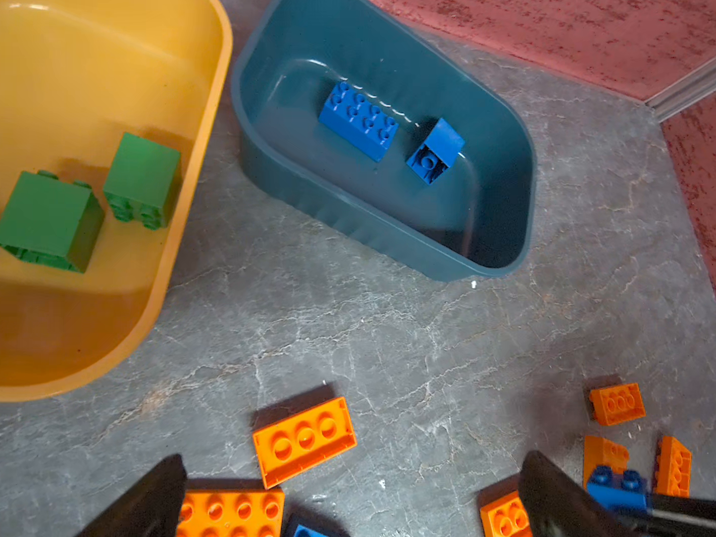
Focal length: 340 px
Moving the yellow tub at (20, 69) over to the orange lego at (307, 439) requires a horizontal shift in the frame to the right.
With the orange lego at (307, 439) as the reference, the green brick at (142, 186) lies to the left in the picture.
The gripper backs away from the chunky green lego at (48, 228) by moving to the right.
